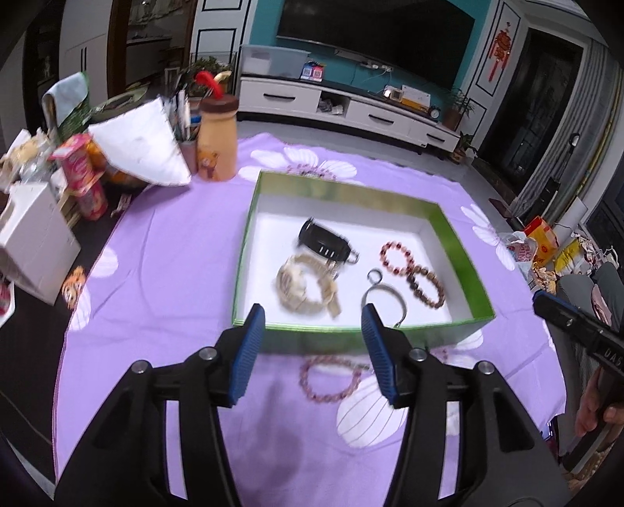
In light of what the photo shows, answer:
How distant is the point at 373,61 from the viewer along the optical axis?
1.563m

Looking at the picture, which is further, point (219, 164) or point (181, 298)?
point (219, 164)

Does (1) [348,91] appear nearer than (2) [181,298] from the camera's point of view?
No

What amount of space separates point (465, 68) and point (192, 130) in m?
2.637

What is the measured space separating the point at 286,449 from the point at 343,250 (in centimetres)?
22.4

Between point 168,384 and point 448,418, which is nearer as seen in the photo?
point 168,384

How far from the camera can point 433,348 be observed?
25.1cm

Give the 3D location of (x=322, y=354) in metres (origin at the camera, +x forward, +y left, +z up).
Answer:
(0.217, -0.010, -0.104)

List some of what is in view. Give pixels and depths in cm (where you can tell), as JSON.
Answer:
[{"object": "pale cream watch", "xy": [304, 288]}, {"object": "pink bead bracelet", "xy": [332, 378]}, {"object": "black watch", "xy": [323, 242], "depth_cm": 28.1}, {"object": "shallow green-sided box", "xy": [461, 249], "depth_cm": 28.1}, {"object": "tan bottle", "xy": [217, 142], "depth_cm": 32.6}]

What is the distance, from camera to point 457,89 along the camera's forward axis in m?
1.689

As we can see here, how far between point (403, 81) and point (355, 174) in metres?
1.986

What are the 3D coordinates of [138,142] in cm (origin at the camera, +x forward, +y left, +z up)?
(29.2, 28.8, 17.3)

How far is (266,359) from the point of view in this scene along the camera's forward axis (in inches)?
8.31

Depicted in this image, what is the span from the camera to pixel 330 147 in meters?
1.599

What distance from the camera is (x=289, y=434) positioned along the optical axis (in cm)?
16.5

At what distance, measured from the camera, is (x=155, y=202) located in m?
0.309

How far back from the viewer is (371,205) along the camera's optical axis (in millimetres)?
342

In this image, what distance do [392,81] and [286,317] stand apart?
229.4 centimetres
